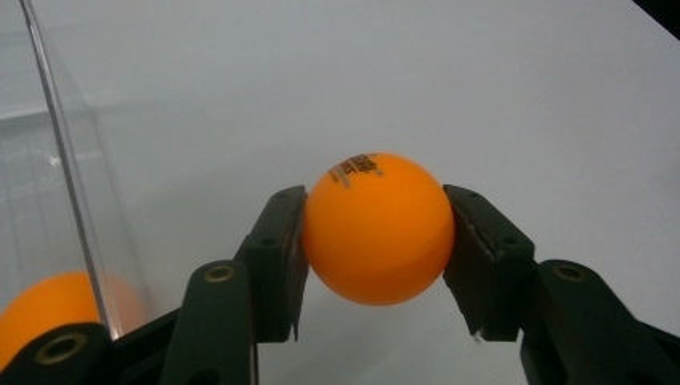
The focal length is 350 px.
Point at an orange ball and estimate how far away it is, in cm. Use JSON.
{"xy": [379, 214], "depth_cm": 6.6}
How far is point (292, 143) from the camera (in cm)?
21.0
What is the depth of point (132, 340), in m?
0.061
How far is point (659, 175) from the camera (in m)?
0.275
